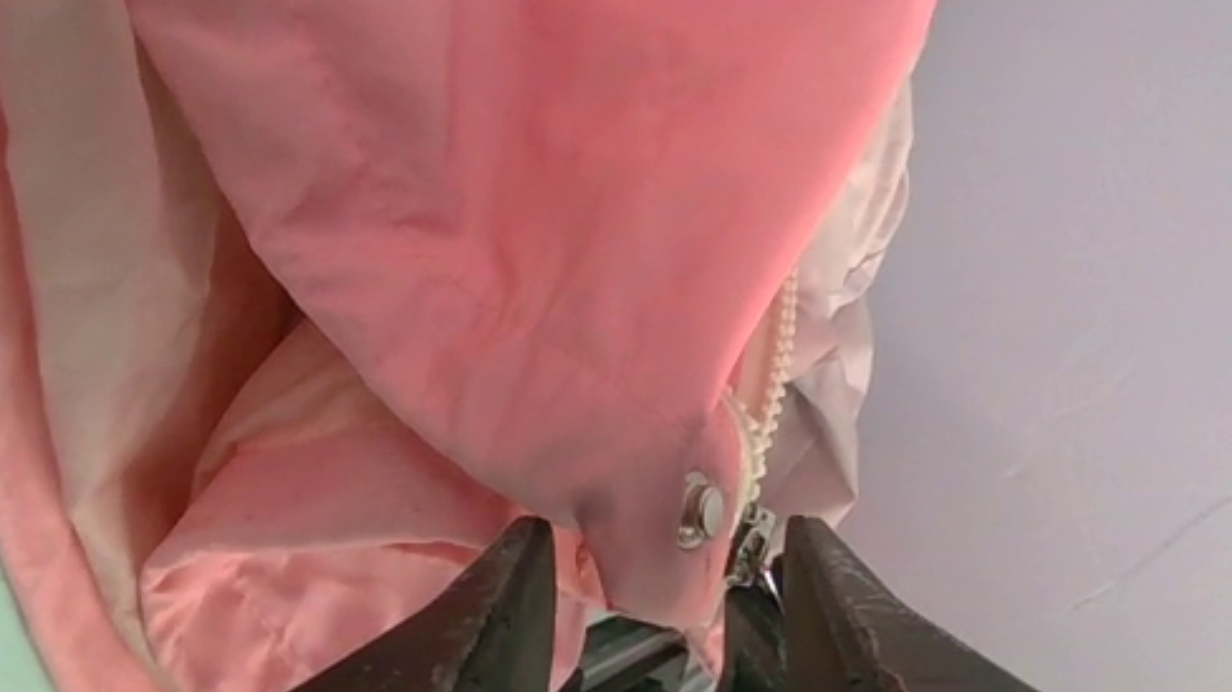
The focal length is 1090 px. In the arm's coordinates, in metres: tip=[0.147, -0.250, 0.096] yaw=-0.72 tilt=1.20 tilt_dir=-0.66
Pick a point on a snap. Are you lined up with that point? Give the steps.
Snap: at (698, 511)
Going straight down, the gripper lands at: (592, 520)
Offset right in the image ≈ 0.004 m
Offset up in the image ≈ 0.005 m
Image right, in the arm's axes = (cos(yaw), sin(yaw)) = (cos(-0.72), sin(-0.72)) = (0.752, -0.659)
Image up, in the arm's axes = (-sin(yaw), cos(yaw)) = (0.659, 0.752)
Move = offset right × image right + offset up × image up = 0.004 × (0.752, -0.659) + 0.005 × (0.659, 0.752) = (0.006, 0.001) m
Target = tip + move = (0.147, -0.250) + (0.006, 0.001) = (0.153, -0.249) m
Length of the move = √(0.006² + 0.001²) = 0.006 m
Lined up (within 0.02 m)? 0.006 < 0.02, so yes
